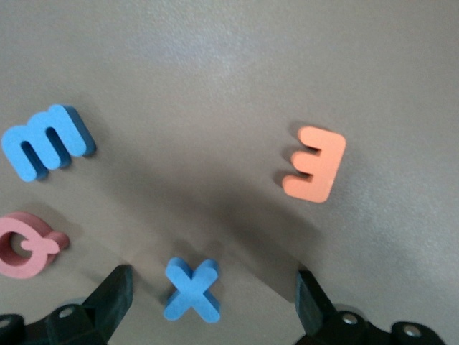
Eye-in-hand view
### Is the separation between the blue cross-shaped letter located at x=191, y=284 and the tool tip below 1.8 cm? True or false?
false

